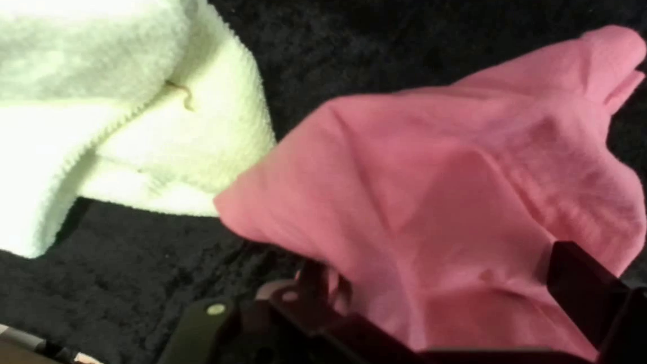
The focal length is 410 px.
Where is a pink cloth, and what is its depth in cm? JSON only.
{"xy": [439, 189], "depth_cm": 15.8}
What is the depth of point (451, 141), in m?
0.151
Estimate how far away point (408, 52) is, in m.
0.165
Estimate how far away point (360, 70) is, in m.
0.166
